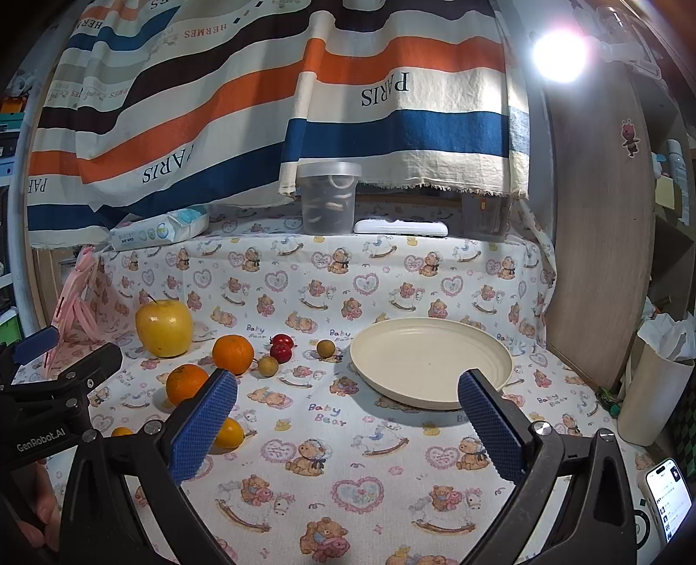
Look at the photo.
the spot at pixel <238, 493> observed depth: 0.138m
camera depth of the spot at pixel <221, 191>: 0.393m
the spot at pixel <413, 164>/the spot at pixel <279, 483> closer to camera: the spot at pixel <279, 483>
